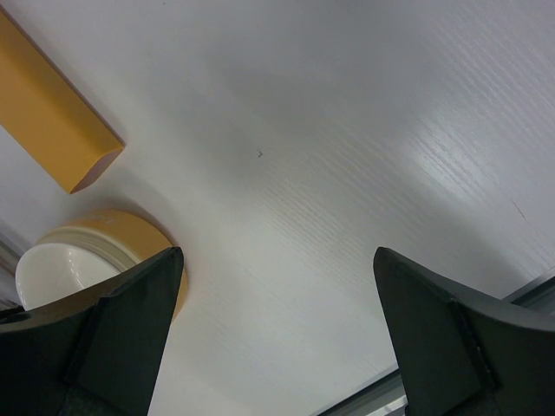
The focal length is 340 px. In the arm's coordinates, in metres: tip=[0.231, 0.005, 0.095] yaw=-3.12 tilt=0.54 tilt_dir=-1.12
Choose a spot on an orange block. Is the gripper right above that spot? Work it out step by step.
Orange block: pixel (48, 115)
Spot straight below the gripper: (310, 193)
Gap right in the image ≈ -0.166 m
Gap up in the image ≈ 0.053 m
Image right, in the arm's axes = (cos(yaw), sin(yaw)) = (cos(-3.12), sin(-3.12)) = (-1.000, -0.022)
Image up, in the arm's axes = (-sin(yaw), cos(yaw)) = (0.022, -1.000)
Move = gap right * image right + gap up * image up = -0.166 * (-1.000, -0.022) + 0.053 * (0.022, -1.000) = (0.167, -0.049) m
Target = tip + move = (0.231, 0.005) + (0.167, -0.049) = (0.398, -0.044) m
Distance to move = sqrt(0.167^2 + (-0.049)^2) = 0.174 m
Lined up (within 0.02 m)? 0.174 >= 0.02, so no
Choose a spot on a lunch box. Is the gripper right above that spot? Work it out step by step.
Lunch box: pixel (81, 258)
Spot straight below the gripper: (310, 193)
Gap right in the image ≈ -0.161 m
Gap up in the image ≈ -0.049 m
Image right, in the arm's axes = (cos(yaw), sin(yaw)) = (cos(-3.12), sin(-3.12)) = (-1.000, -0.022)
Image up, in the arm's axes = (-sin(yaw), cos(yaw)) = (0.022, -1.000)
Move = gap right * image right + gap up * image up = -0.161 * (-1.000, -0.022) + (-0.049) * (0.022, -1.000) = (0.160, 0.053) m
Target = tip + move = (0.231, 0.005) + (0.160, 0.053) = (0.391, 0.058) m
Distance to move = sqrt(0.160^2 + 0.053^2) = 0.169 m
Lined up (within 0.02 m)? 0.169 >= 0.02, so no
